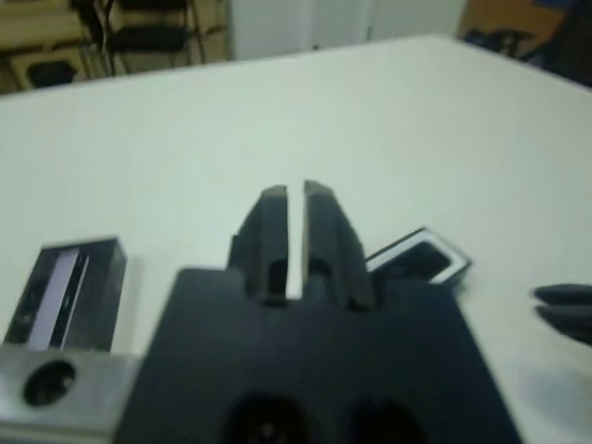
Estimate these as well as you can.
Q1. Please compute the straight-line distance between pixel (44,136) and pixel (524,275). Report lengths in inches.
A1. approx 20.2 in

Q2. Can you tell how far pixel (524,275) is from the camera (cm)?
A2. The depth is 25.8 cm.

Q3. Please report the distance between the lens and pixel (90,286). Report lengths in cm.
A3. Around 20.2 cm.

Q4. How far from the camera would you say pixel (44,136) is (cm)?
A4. Estimated at 36.4 cm.

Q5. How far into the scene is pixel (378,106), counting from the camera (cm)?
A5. It's 45.9 cm away.

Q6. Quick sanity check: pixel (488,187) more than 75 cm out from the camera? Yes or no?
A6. No

